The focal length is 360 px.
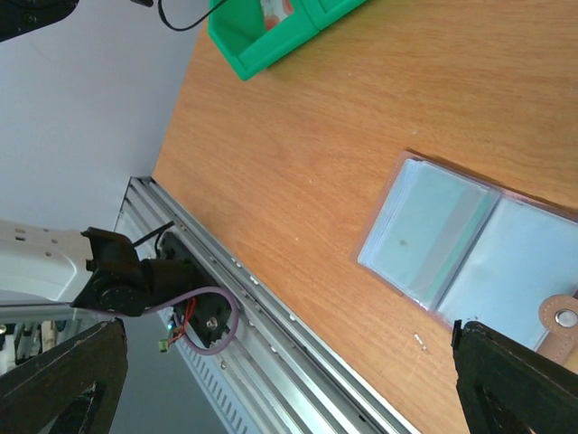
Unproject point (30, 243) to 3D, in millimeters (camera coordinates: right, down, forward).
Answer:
(-242, 28, 332)

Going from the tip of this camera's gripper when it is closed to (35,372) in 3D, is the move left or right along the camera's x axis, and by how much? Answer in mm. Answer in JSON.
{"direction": "left", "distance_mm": 46}

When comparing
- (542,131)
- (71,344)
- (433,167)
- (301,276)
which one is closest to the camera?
(71,344)

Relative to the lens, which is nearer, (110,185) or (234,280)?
(234,280)

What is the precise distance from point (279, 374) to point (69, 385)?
12.40 inches

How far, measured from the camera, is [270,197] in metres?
0.406

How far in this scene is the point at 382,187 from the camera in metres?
0.303

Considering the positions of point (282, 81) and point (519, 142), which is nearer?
point (519, 142)

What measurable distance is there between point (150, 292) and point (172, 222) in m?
0.132

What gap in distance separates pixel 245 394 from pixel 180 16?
0.612m

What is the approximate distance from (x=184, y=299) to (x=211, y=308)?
4.8cm

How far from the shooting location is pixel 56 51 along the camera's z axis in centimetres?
54.2

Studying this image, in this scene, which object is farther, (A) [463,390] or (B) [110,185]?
(B) [110,185]

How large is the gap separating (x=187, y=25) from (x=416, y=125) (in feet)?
1.713

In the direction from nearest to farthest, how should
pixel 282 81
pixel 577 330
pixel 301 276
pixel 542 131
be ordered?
pixel 577 330 < pixel 542 131 < pixel 301 276 < pixel 282 81

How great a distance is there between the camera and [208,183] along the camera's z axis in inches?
19.86

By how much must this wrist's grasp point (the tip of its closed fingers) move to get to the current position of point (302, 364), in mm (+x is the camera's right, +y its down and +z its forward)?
(16, 112, 248)

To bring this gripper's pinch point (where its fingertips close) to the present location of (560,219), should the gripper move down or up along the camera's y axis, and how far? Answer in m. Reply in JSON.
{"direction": "up", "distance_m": 0.031}

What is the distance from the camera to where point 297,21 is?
34.6cm

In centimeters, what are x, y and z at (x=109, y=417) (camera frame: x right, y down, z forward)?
(-4.4, 5.0, 8.7)

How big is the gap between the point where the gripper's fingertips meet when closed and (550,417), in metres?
0.057

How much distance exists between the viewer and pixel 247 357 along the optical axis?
395 mm

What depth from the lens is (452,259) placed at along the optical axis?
0.246 m

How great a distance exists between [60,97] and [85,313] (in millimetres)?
433

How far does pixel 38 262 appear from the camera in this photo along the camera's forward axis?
12.97 inches

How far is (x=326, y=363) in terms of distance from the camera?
32.6cm

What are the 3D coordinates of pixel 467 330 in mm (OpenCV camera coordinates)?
(44, 28, 86)
